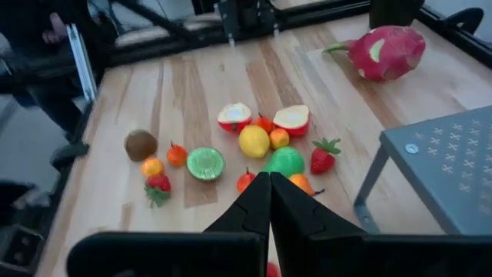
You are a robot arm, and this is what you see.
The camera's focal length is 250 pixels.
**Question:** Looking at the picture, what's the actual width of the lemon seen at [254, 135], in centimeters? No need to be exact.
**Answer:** 4 centimeters

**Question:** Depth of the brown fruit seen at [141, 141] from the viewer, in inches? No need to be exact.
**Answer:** 15 inches

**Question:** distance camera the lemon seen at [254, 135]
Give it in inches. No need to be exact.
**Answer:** 14 inches

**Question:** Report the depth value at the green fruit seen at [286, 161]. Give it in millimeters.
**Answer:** 335 millimeters

